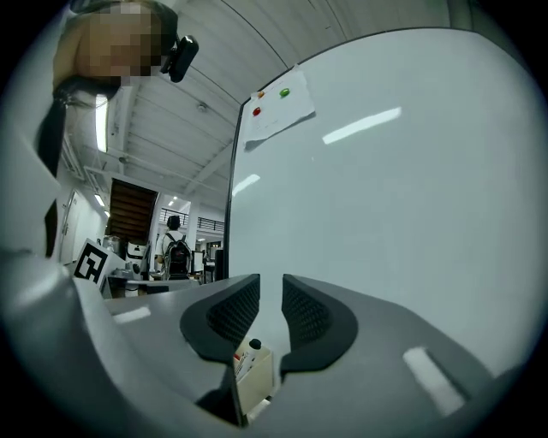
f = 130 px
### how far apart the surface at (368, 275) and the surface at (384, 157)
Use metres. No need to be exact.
About 0.14 metres.

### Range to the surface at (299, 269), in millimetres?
About 164 millimetres.

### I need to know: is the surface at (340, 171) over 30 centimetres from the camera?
No.

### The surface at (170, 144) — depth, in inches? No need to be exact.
About 62 inches.

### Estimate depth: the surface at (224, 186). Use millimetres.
About 2893 millimetres.

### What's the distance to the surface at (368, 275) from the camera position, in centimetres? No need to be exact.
About 11 centimetres.

